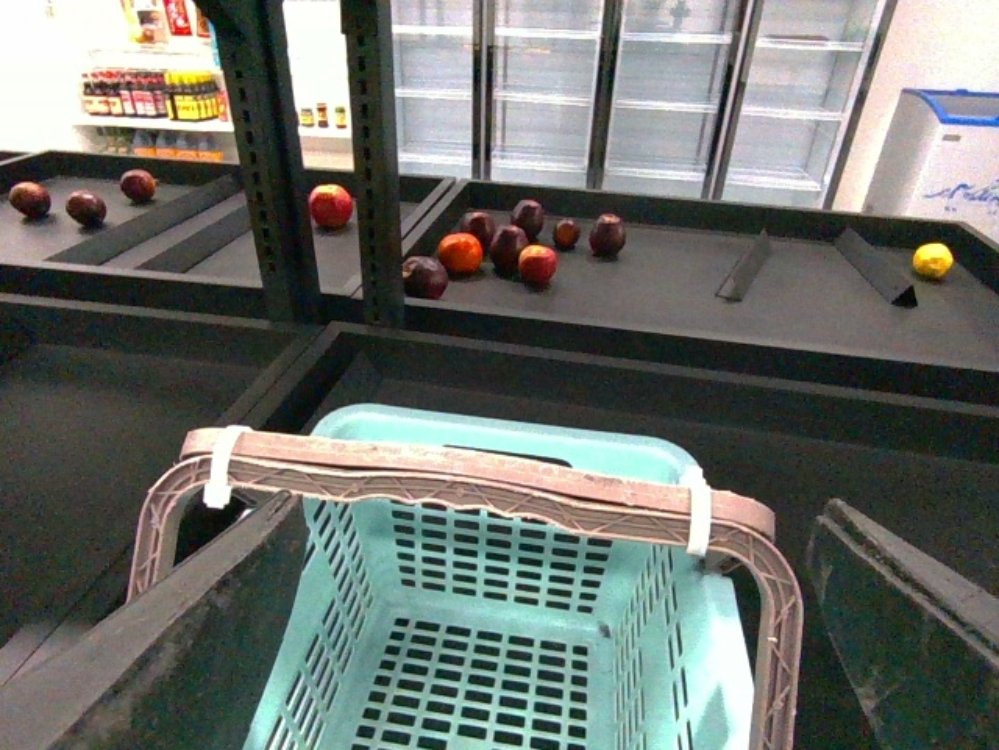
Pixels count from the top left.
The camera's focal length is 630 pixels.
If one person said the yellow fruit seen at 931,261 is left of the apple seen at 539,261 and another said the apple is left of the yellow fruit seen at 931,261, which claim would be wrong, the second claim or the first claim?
the first claim

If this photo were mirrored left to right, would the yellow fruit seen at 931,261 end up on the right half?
no

